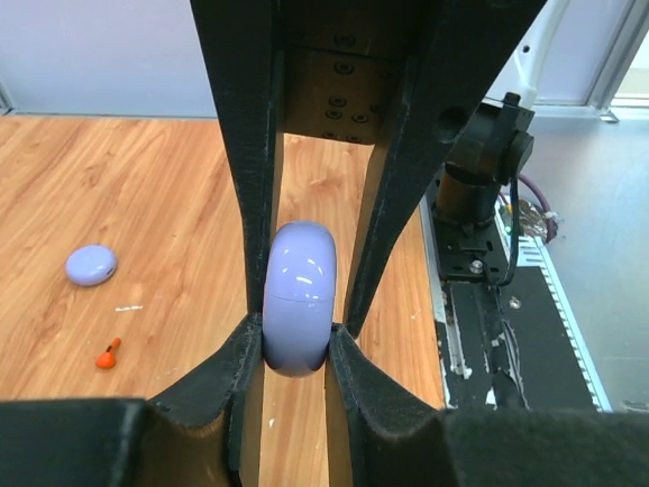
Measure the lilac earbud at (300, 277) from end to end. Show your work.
Actual size ≈ 4.6 cm
Edges: (292, 376), (305, 222)
Size in the image = √((305 - 292)² + (376 - 222)²) = 155 px
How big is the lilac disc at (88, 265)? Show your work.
Actual size ≈ 5.0 cm
Edges: (65, 265), (116, 265)
Size in the image = 116 - 65 = 51 px
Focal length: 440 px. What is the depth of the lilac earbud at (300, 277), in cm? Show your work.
Depth = focal length · actual size / size in the image = 440 · 4.6 / 155 = 13.1 cm
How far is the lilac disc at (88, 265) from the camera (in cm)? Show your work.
Depth = focal length · actual size / size in the image = 440 · 5.0 / 51 = 43.1 cm
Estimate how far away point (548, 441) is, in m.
0.032
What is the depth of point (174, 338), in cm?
40.3
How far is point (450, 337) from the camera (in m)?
0.396
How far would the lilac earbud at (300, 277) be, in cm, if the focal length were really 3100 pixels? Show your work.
Depth = focal length · actual size / size in the image = 3100 · 4.6 / 155 = 92.0 cm
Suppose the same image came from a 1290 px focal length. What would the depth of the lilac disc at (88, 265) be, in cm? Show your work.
Depth = focal length · actual size / size in the image = 1290 · 5.0 / 51 = 126.5 cm
